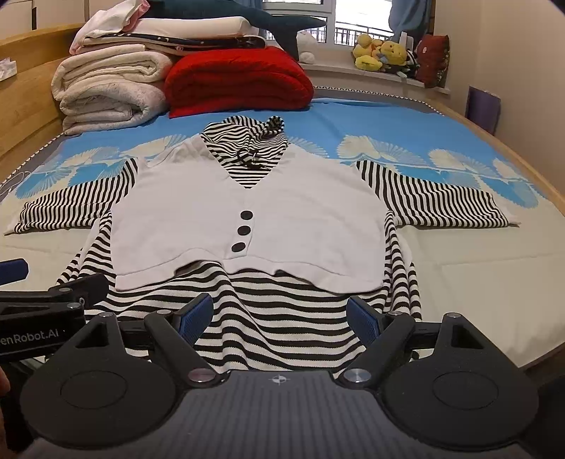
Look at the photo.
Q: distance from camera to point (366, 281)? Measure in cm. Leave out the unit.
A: 31.7
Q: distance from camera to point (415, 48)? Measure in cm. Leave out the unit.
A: 137.9
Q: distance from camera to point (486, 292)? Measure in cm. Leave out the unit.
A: 30.8
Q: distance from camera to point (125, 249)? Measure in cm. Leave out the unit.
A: 35.6
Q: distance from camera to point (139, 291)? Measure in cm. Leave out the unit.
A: 30.7
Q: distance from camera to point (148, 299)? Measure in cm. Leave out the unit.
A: 27.7
